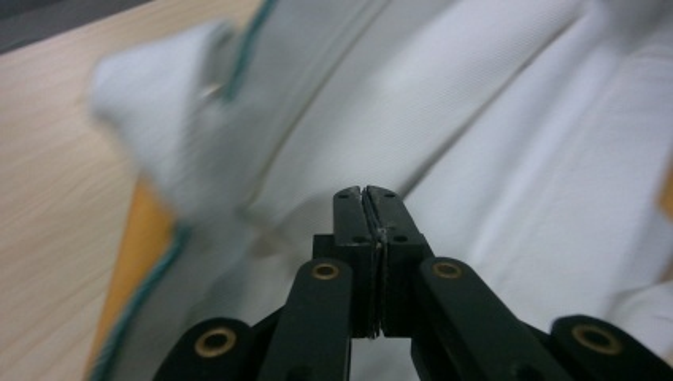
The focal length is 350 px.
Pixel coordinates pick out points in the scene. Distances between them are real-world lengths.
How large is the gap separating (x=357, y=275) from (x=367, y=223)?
0.02 m

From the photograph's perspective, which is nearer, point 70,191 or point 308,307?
point 308,307

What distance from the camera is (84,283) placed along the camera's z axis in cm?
19.8

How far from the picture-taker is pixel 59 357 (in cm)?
17.9

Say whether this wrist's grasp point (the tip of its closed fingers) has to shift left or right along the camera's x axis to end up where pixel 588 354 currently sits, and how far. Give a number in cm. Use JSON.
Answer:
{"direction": "right", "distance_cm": 2.9}

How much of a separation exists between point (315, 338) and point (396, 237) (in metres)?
0.04

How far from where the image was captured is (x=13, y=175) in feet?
0.76

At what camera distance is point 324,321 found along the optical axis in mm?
57

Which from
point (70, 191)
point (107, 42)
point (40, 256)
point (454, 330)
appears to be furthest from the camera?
point (107, 42)

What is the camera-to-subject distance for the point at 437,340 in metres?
0.06

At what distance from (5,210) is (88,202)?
0.158 ft

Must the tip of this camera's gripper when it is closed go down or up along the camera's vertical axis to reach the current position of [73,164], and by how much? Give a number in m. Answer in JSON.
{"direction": "up", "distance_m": 0.026}

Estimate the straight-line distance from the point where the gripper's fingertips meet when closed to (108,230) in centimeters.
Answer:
18.5

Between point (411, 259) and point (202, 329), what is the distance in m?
0.05

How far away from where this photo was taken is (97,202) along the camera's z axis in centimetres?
22.5

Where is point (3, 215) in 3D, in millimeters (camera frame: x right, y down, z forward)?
(-210, 15, 216)

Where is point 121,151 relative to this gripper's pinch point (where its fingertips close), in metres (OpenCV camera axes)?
(-0.164, -0.036, 0.132)

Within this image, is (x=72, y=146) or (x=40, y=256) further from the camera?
(x=72, y=146)

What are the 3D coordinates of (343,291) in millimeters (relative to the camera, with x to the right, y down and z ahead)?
(1, 19, 65)

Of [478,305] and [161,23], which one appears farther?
[161,23]

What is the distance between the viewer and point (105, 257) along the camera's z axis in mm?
207

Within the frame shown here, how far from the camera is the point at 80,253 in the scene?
0.21 metres

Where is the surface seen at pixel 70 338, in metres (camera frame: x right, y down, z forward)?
(-0.143, 0.080, 0.183)

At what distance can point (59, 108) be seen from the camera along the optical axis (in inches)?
10.28

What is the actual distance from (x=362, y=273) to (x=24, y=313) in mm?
214

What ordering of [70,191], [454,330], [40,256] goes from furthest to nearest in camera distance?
[70,191], [40,256], [454,330]

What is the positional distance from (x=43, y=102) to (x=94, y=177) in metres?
0.09
